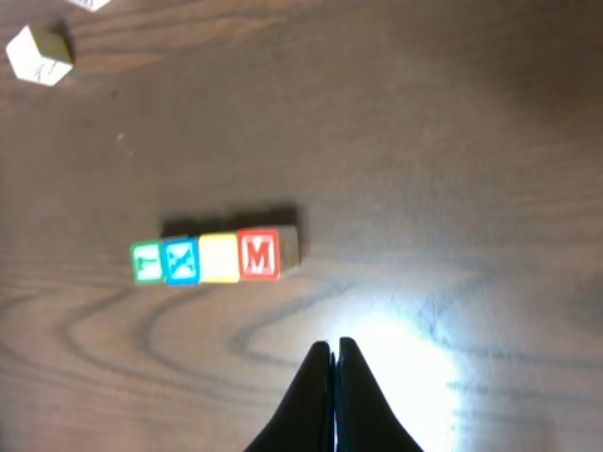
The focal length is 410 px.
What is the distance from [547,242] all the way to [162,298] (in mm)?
281

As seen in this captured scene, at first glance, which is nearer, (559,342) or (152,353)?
(559,342)

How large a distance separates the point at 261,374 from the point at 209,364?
47mm

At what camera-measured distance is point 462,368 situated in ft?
0.80

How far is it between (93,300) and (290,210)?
21.3cm

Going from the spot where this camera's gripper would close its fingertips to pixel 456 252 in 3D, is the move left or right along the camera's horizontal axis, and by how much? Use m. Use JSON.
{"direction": "right", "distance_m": 0.087}

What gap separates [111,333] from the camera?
0.37m

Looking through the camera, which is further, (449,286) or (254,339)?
(254,339)

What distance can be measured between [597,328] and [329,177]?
177mm

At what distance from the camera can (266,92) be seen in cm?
28.3

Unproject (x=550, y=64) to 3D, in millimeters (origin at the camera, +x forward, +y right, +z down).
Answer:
(209, 134, -87)

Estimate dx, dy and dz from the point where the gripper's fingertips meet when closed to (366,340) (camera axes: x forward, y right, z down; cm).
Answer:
(17.3, 3.7, 4.1)

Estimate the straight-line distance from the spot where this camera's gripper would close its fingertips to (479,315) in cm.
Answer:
17.4

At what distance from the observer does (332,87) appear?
0.862 ft

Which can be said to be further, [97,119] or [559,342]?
[97,119]

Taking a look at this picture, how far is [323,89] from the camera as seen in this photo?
265 mm

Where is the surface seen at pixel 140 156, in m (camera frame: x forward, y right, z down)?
(0.336, -0.129, -0.056)

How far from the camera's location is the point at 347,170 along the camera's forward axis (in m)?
0.26

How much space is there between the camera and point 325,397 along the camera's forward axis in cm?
7.0

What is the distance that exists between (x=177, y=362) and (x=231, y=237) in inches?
5.35

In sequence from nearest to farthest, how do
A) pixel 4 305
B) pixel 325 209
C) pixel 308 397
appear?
1. pixel 308 397
2. pixel 325 209
3. pixel 4 305

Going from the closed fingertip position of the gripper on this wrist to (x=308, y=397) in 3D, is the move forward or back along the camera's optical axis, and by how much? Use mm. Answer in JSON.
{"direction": "back", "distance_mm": 28}

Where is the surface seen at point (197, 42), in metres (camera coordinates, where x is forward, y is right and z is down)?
(0.303, -0.076, -0.135)

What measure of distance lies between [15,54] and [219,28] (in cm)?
17.9

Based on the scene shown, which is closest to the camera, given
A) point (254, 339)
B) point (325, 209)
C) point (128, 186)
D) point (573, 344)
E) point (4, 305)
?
point (573, 344)

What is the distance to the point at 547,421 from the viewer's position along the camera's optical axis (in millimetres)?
225

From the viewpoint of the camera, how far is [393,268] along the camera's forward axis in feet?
0.84
